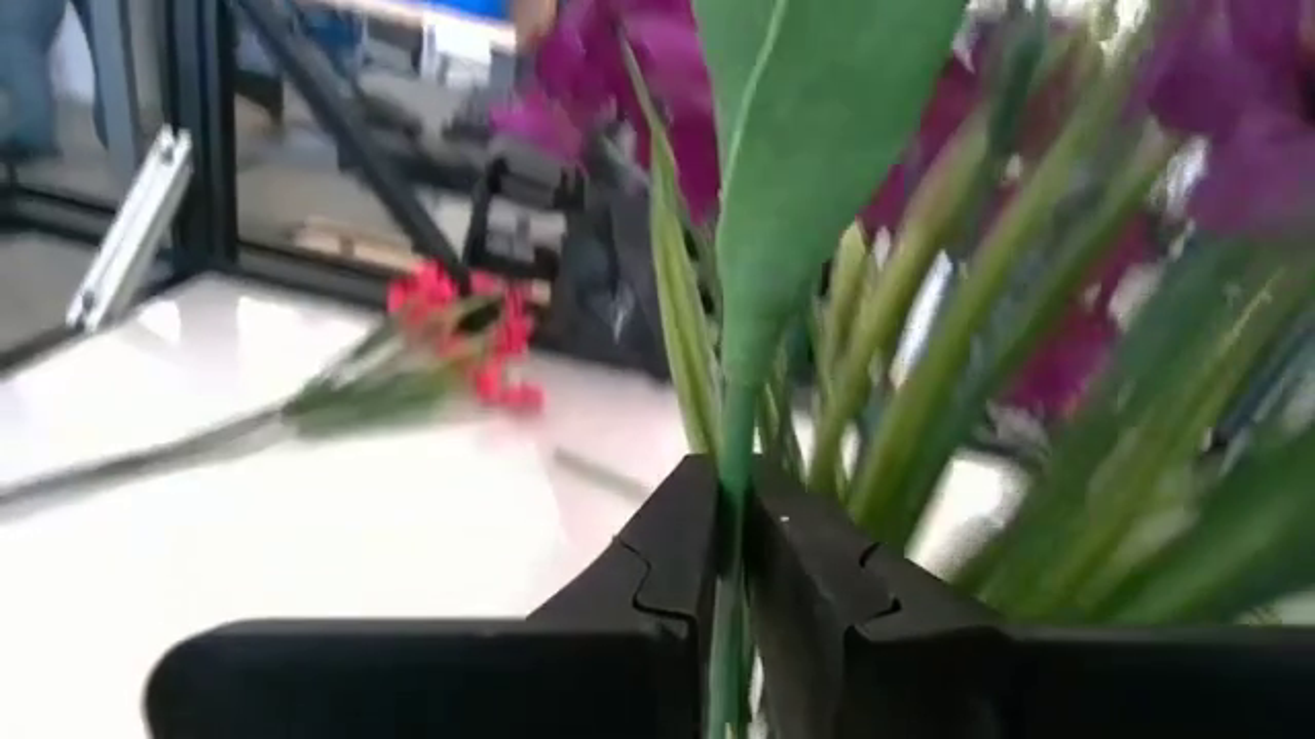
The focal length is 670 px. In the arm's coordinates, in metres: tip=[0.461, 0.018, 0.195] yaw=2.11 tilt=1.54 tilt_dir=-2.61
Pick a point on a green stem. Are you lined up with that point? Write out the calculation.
Green stem: at (792, 187)
Going straight down, the gripper lands at: (730, 486)
Gap right in the picture ≈ -0.005 m (as if seen from straight overhead; perspective puts the point's pixel right of the landing spot)
Gap up in the picture ≈ -0.001 m
Picture right, in the arm's axes = (cos(yaw), sin(yaw)) = (cos(2.11), sin(2.11)) = (-0.513, 0.858)
Picture up, in the arm's axes = (-sin(yaw), cos(yaw)) = (-0.858, -0.513)
Move = gap right × picture right + gap up × picture up = -0.005 × (-0.513, 0.858) + (-0.001) × (-0.858, -0.513) = (0.003, -0.004) m
New position = tip + move = (0.461, 0.018) + (0.003, -0.004) = (0.464, 0.014) m
Distance to move = √(0.003² + (-0.004)²) = 0.005 m
Lined up (within 0.02 m)? 0.005 < 0.02, so yes
